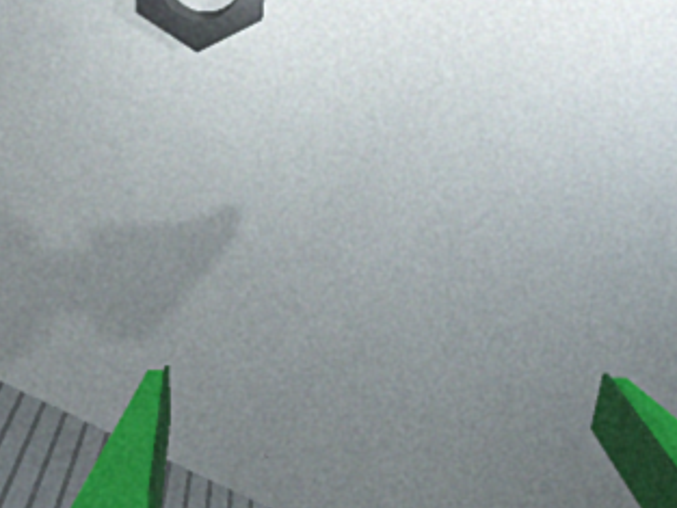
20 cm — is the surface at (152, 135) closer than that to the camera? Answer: no
